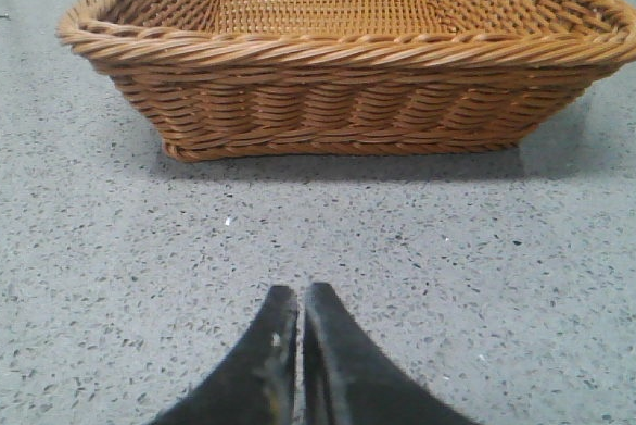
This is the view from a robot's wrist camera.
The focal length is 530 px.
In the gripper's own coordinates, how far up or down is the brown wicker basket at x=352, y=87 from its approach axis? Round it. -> up by 4 cm
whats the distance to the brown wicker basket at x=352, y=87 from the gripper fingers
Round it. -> roughly 13 cm
